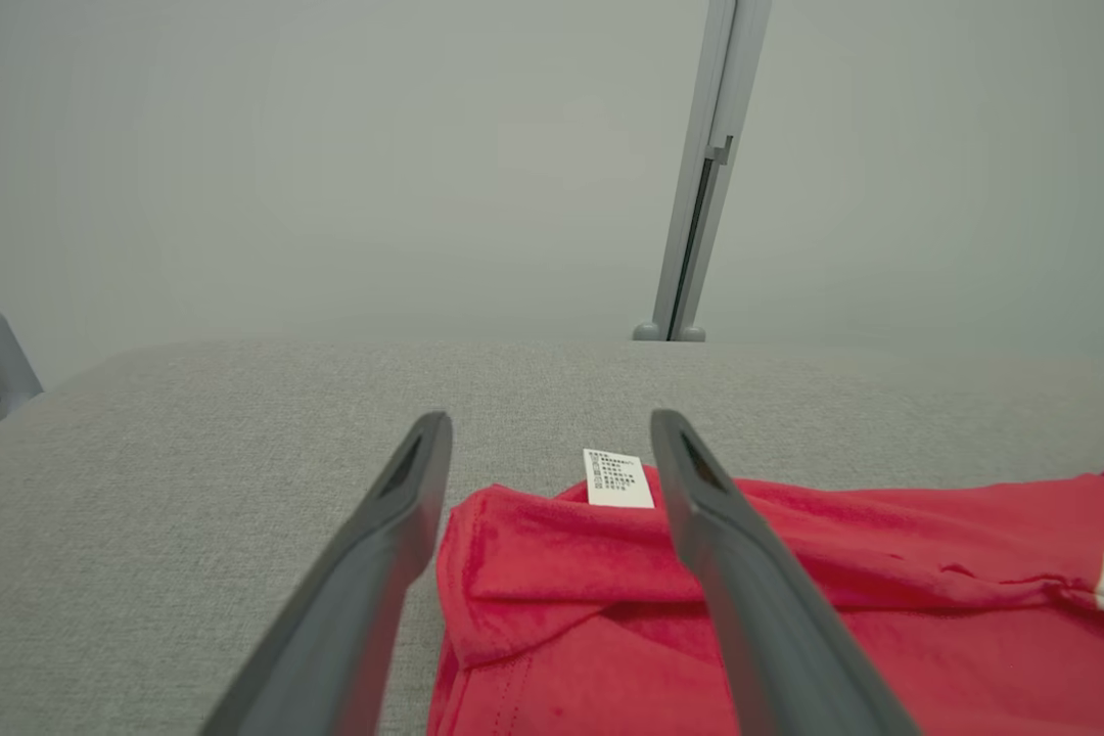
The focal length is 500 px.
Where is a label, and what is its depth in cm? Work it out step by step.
Location: (615, 473)
Edge pixels: (587, 478), (645, 478)
Apparent size = 645 - 587 = 58 px
True size ≈ 2.4 cm
Distance = focal length * true size / apparent size = 500 * 2.4 / 58 = 20.7 cm
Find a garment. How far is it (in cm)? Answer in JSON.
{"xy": [1015, 614], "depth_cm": 20.1}
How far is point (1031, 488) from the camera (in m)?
0.261
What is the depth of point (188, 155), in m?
0.603
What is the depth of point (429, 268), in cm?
70.5
